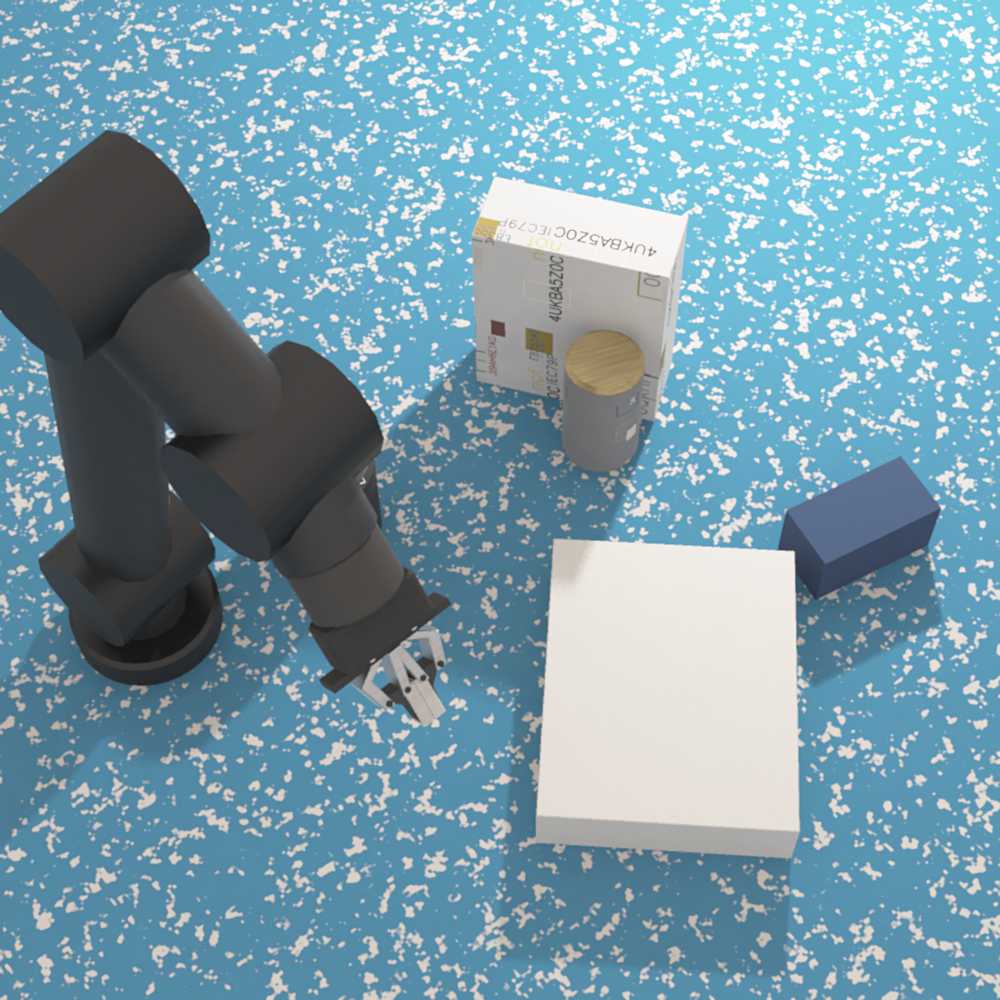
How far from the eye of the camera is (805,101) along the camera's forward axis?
184.3cm

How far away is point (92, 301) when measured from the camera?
3.326 feet

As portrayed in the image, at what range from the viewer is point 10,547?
5.171ft

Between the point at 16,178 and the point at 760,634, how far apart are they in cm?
85.8

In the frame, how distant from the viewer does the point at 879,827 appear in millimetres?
1433

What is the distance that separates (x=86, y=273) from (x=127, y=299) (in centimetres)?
3.1

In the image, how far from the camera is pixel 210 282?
1728 mm

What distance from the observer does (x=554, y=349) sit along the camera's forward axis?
5.223 feet

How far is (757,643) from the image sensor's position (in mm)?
1460

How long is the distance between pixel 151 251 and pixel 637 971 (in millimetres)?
663

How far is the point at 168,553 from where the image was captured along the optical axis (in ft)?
4.637

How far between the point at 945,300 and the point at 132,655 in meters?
0.797

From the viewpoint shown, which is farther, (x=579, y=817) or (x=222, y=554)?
(x=222, y=554)

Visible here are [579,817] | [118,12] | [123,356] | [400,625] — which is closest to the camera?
[123,356]

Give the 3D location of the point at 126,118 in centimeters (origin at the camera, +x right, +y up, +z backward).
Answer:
(-36.9, 37.6, -184.0)

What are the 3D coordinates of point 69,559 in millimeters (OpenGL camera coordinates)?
(-323, -45, -1398)

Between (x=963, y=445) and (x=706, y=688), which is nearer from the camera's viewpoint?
(x=706, y=688)
